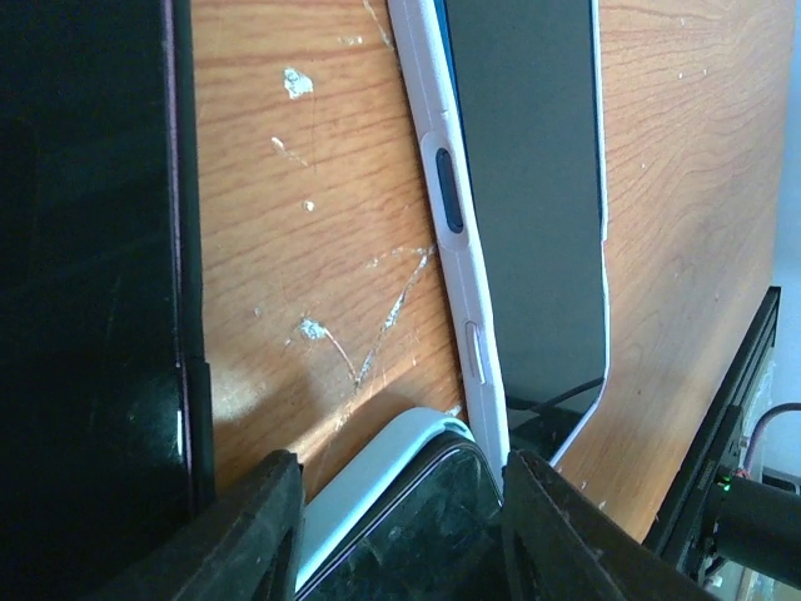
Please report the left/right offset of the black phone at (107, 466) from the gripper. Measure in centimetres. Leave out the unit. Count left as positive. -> +3.9
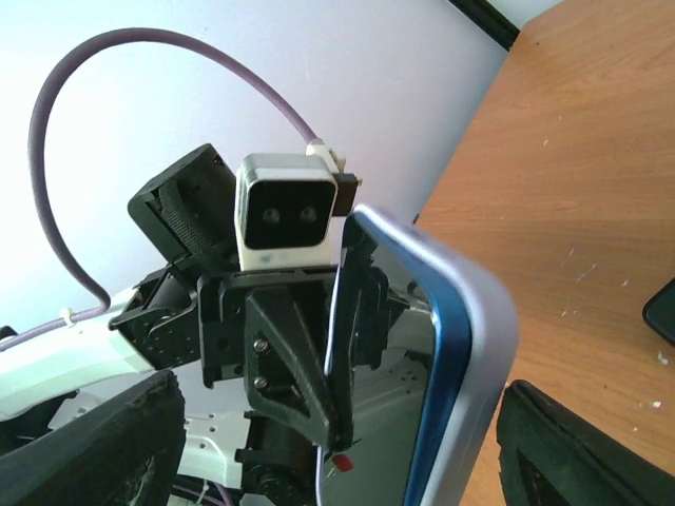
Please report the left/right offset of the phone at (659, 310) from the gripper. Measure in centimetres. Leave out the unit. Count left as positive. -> -21.8
